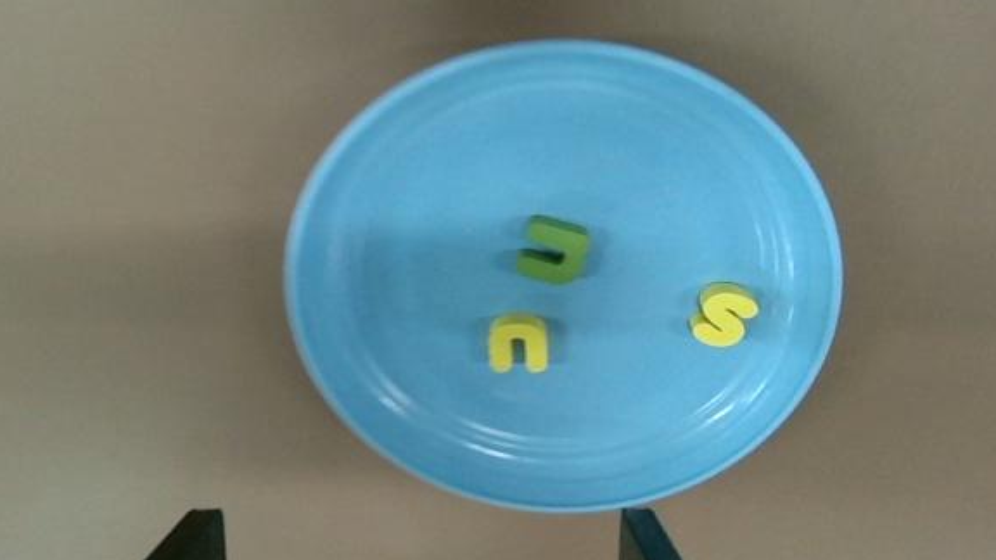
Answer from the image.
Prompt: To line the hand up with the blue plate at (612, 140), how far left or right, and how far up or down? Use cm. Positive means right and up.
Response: [+6.0, +10.0]

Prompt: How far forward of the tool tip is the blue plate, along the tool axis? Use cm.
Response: 7.3

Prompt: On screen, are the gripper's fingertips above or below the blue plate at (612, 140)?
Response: below

